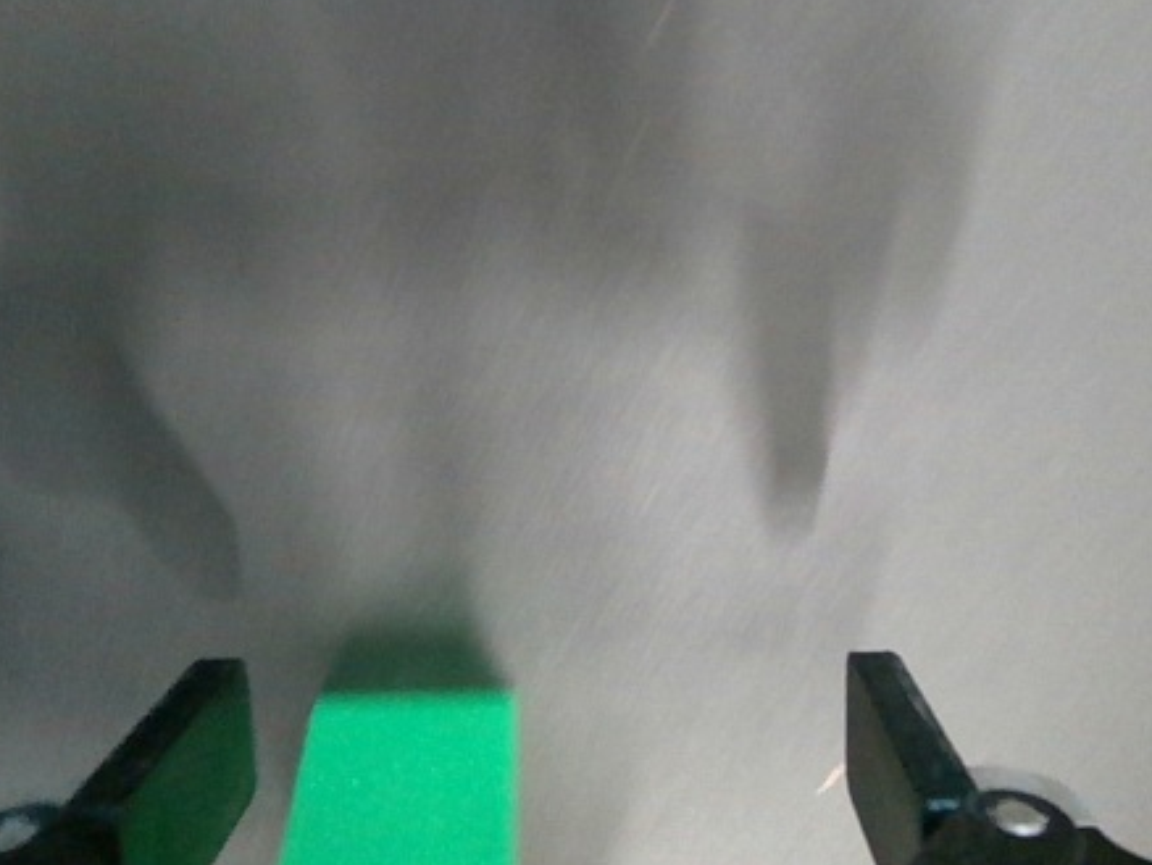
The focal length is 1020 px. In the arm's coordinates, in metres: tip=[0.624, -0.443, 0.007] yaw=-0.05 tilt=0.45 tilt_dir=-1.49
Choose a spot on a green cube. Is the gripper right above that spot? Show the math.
Green cube: at (406, 800)
Where the gripper would land: (550, 672)
Error right in the picture ≈ -0.021 m
Error up in the picture ≈ 0.004 m
Picture right, in the arm's axes = (cos(yaw), sin(yaw)) = (cos(-0.05), sin(-0.05)) = (0.999, -0.050)
Picture up, in the arm's axes = (-sin(yaw), cos(yaw)) = (0.050, 0.999)
Move = error right * picture right + error up * picture up = -0.021 * (0.999, -0.050) + 0.004 * (0.050, 0.999) = (-0.021, 0.005) m
Target = tip + move = (0.624, -0.443) + (-0.021, 0.005) = (0.603, -0.438) m
Length of the move = sqrt((-0.021)^2 + 0.005^2) = 0.022 m
Lined up (within 0.02 m)? 0.022 >= 0.02, so no
